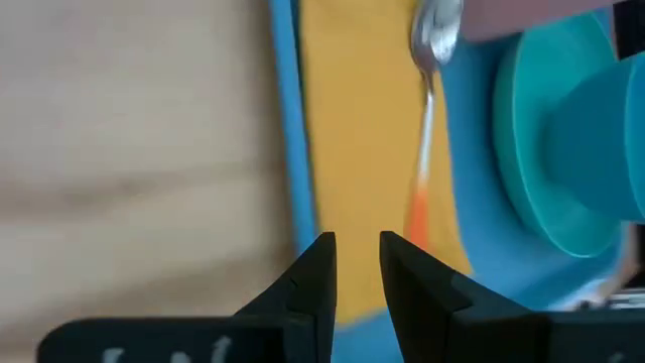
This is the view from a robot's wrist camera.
Tell me the distance from the camera to pixel 352,94. Roughly is fine.
That's 208 millimetres.
Tell me how far it is between pixel 46,52 and pixel 549,67. Roughly is fine.
Roughly 396 millimetres in a straight line.
Compute the depth of pixel 165,235 in camera coordinates. Roughly is fine.
Depth: 161 millimetres.
Find the distance between pixel 196,270 and pixel 99,82. Roughly is fine.
Close to 100 millimetres.
